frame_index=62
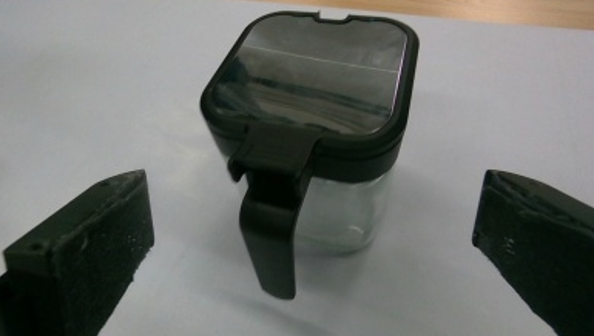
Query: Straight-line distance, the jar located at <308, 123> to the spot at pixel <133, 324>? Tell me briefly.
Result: Around 14 cm, point to point.
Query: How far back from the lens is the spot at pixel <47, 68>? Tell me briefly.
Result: It's about 30 cm away.
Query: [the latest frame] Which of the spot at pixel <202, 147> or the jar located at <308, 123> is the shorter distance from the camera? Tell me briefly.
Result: Closer: the jar located at <308, 123>
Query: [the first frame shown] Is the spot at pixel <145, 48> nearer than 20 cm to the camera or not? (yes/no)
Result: No
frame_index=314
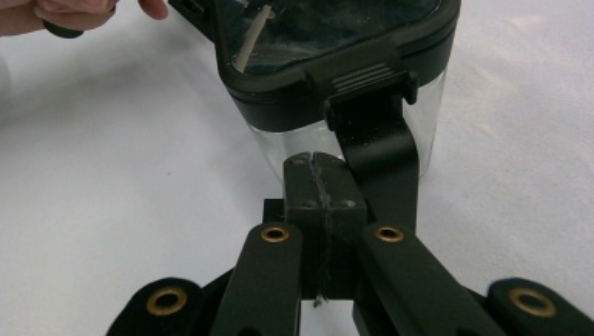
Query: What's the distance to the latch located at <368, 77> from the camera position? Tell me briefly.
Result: Its depth is about 9 cm.
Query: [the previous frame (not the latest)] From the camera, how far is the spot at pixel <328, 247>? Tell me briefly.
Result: Around 17 cm.
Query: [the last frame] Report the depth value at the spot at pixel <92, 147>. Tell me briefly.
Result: About 23 cm from the camera.
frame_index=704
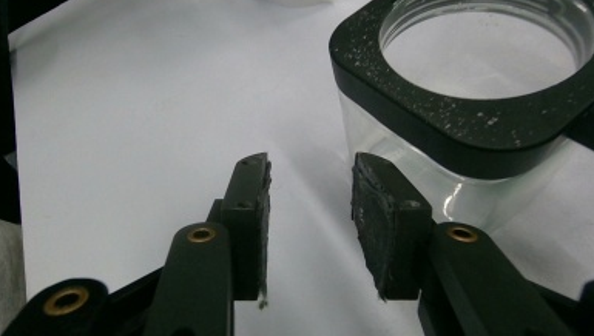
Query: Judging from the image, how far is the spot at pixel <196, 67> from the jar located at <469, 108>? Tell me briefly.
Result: They're about 22 cm apart.
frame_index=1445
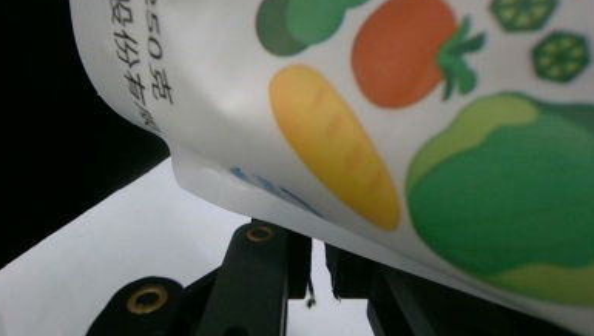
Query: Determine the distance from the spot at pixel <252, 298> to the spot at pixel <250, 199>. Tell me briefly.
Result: Around 2 cm.
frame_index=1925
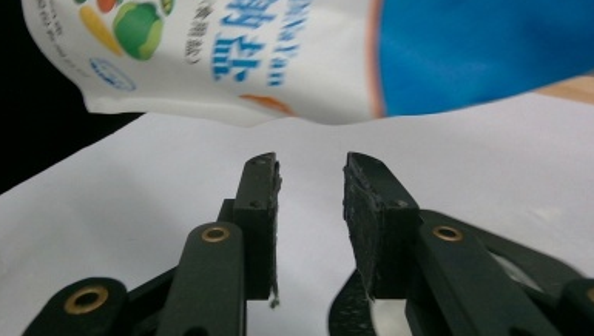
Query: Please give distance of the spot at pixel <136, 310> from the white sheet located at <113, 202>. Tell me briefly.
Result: Close to 29 cm.
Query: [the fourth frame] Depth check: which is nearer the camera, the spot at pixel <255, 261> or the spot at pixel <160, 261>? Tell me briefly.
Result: The spot at pixel <255, 261> is closer to the camera.
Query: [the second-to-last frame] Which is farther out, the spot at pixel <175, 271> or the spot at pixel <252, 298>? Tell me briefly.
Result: The spot at pixel <175, 271> is the more distant one.
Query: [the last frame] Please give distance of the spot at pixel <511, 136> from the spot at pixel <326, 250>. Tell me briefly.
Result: My estimate is 19 cm.
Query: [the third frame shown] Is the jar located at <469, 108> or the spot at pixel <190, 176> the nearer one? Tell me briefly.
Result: The jar located at <469, 108> is closer to the camera.
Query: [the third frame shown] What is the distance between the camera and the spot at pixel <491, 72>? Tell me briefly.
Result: Somewhere near 19 cm.
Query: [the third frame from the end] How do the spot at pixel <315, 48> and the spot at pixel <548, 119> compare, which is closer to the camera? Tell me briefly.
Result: The nearer one is the spot at pixel <548, 119>.
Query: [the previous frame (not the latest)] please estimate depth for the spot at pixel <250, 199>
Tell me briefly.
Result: I'd estimate 7 cm.
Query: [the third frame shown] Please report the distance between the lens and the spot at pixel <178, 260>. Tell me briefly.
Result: Approximately 6 cm.
